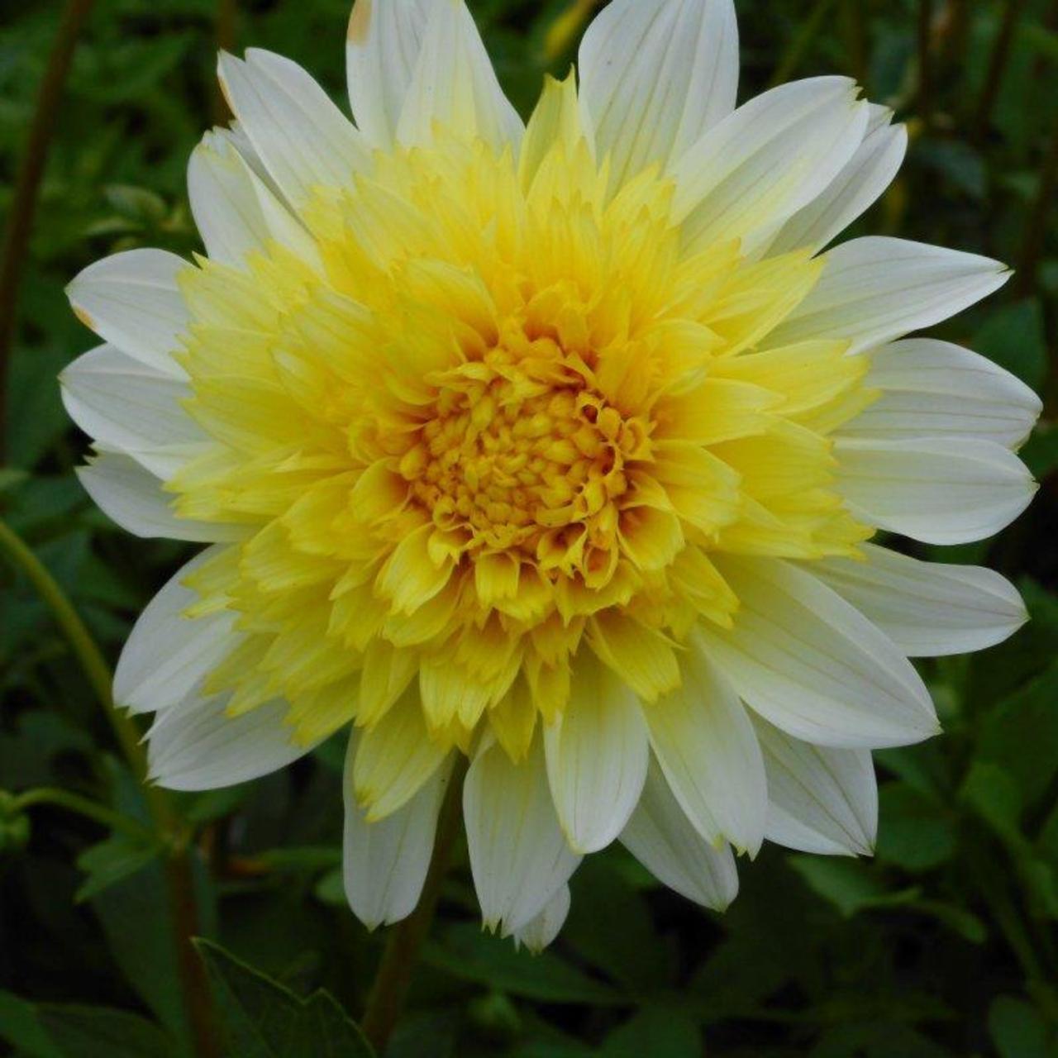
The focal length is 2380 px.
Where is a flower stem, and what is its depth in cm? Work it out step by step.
Position in the image: (412, 928)
Edges: (371, 1045), (464, 760)
Apparent span = √((464 - 371)² + (1045 - 760)²) = 300 px
True span ≈ 3.1 cm
Distance = focal length × true span / apparent span = 2380 × 3.1 / 300 = 24.6 cm
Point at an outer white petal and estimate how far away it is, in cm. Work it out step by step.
Position in the image: (816, 662)
Edges: (717, 563), (919, 741)
Apparent span = √((919 - 717)² + (741 - 563)²) = 269 px
True span ≈ 2.6 cm
Distance = focal length × true span / apparent span = 2380 × 2.6 / 269 = 23.0 cm
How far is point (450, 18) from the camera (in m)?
0.238
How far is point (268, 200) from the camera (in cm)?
23.6
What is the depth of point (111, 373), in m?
0.244
